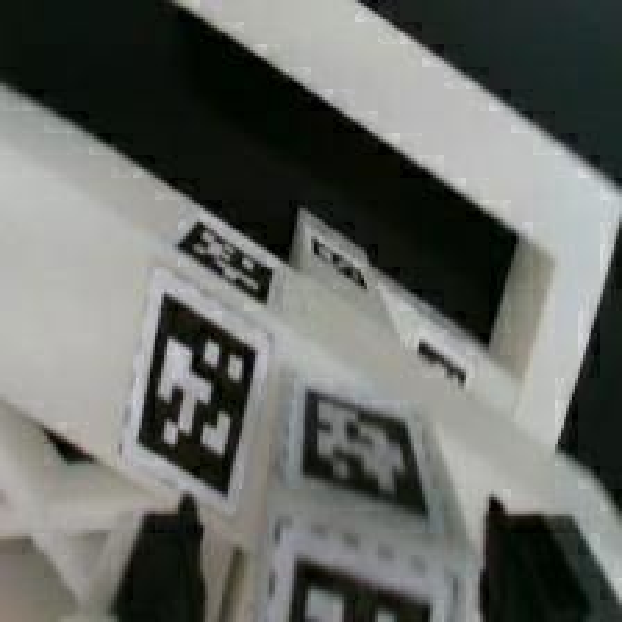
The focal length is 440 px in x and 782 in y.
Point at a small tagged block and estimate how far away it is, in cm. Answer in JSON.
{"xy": [201, 370], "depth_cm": 9.4}
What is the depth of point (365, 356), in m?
0.101
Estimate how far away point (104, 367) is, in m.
0.094
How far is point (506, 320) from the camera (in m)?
0.188
